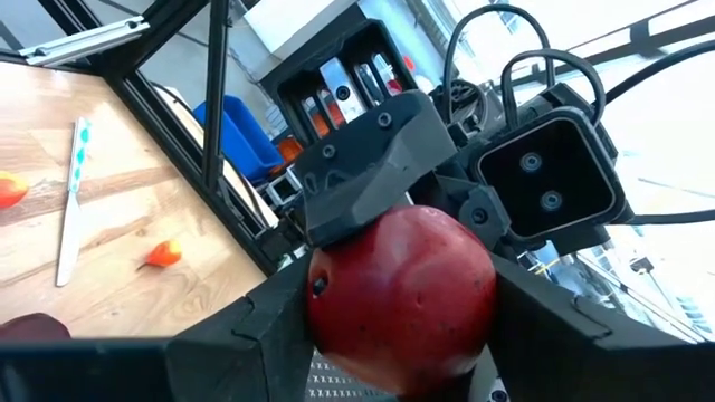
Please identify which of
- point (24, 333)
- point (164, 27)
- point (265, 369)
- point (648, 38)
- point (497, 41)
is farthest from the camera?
point (497, 41)

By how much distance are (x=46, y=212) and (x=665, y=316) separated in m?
5.460

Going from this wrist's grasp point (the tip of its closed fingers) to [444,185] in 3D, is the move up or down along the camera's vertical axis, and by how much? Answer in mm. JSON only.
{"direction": "up", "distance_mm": 26}

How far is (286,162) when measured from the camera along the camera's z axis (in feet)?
7.827

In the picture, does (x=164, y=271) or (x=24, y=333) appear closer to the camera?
(x=24, y=333)

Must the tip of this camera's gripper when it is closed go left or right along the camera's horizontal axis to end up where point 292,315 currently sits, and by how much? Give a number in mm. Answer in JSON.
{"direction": "left", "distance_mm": 24}

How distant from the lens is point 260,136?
7.304 feet

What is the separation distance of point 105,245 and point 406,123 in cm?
36.5

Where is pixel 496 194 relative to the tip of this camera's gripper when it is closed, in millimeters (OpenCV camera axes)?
(52, -22, 55)

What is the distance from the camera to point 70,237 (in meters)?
0.335

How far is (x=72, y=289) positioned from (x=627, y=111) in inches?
164.15

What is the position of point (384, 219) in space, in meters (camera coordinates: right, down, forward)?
(0.006, 0.004, 0.088)

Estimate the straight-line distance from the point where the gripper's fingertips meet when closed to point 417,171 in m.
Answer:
0.035

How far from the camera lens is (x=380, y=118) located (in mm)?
136

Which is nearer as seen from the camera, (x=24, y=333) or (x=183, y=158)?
(x=24, y=333)

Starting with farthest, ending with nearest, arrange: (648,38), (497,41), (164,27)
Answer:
(497,41)
(648,38)
(164,27)

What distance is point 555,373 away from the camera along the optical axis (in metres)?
0.066

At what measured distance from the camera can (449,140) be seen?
135mm

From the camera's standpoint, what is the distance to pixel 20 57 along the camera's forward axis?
42.0 cm

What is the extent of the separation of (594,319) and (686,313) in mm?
5459

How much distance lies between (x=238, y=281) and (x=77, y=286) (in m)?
0.215

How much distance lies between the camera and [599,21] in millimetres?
2769

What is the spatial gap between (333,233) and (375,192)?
20 millimetres

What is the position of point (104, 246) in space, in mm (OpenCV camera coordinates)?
(-257, 44, 361)

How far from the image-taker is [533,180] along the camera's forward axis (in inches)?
6.28

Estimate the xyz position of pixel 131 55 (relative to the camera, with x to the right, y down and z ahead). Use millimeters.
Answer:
(-332, -216, 521)

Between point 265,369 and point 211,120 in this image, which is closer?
point 265,369
